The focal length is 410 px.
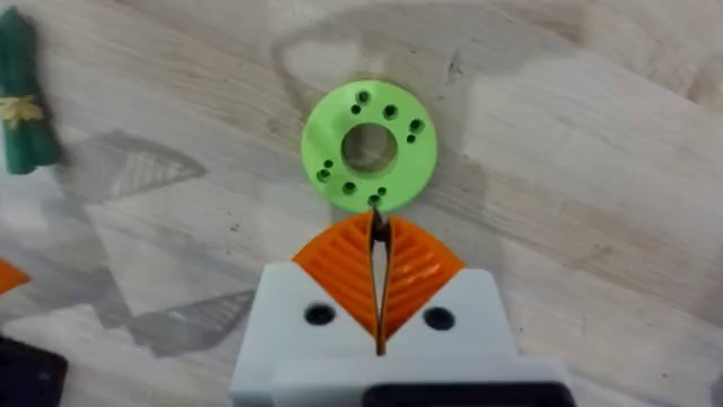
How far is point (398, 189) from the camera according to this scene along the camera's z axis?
0.278 meters

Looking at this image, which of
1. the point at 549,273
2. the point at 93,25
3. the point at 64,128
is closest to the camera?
the point at 93,25

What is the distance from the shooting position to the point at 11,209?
0.306 m

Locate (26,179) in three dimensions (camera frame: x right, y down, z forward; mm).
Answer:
(-245, -13, 297)

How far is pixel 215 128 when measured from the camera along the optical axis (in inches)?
11.11

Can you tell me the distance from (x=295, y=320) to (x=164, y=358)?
291 mm

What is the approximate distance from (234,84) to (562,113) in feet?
0.718

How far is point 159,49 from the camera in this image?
0.866 feet

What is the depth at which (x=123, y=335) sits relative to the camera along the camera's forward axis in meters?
0.344

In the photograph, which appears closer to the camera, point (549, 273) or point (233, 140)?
point (233, 140)

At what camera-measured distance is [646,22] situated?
0.840 ft

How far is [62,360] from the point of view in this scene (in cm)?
35.2

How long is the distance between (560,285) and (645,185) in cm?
9.5

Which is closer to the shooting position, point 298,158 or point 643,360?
point 298,158

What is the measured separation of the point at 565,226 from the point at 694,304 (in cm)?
13.2

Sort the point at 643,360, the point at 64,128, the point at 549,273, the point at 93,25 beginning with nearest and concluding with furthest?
1. the point at 93,25
2. the point at 64,128
3. the point at 549,273
4. the point at 643,360

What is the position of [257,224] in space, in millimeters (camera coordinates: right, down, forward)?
(-81, 20, 307)

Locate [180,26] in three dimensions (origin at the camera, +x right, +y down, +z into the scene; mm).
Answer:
(-117, -107, 259)

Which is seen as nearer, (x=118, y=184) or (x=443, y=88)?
(x=443, y=88)

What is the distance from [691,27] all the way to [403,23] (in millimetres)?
179

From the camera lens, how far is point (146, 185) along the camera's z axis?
297mm

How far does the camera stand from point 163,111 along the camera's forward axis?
0.278m

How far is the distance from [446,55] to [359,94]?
62 mm
